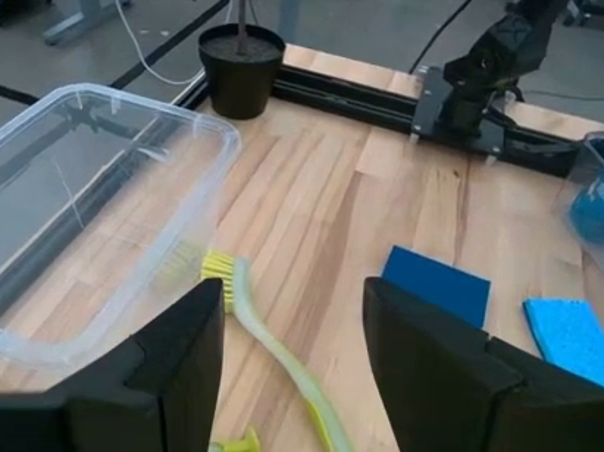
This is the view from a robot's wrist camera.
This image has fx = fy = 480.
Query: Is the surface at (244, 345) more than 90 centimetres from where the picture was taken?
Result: no
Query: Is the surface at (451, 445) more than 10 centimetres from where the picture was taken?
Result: no
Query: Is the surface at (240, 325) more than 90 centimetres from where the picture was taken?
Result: no
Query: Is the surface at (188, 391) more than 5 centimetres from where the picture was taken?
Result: yes
